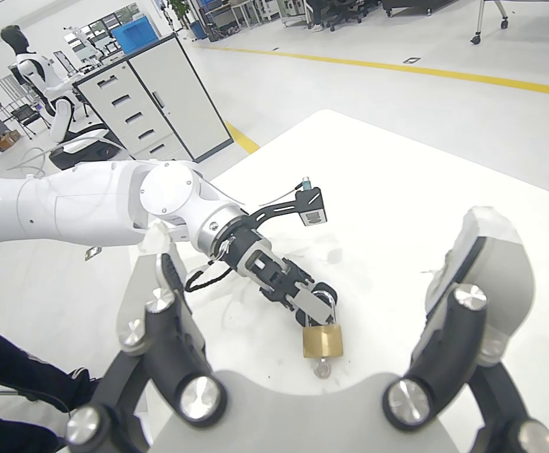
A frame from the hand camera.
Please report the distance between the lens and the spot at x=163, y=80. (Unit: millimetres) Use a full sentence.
The range from the camera to the spot at x=163, y=80 is 2128 millimetres.

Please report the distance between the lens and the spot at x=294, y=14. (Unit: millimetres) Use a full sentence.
The range from the camera to the spot at x=294, y=14 is 4596 millimetres.

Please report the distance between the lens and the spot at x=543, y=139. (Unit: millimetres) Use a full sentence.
The range from the camera to the spot at x=543, y=139 is 1224 millimetres.

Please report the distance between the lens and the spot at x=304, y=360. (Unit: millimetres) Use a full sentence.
The range from the camera to the spot at x=304, y=360 is 333 millimetres.

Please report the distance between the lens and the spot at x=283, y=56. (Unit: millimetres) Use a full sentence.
The range from the camera to the spot at x=283, y=56 is 3900 millimetres.

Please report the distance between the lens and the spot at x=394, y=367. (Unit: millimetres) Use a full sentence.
The range from the camera to the spot at x=394, y=367 is 289 millimetres.

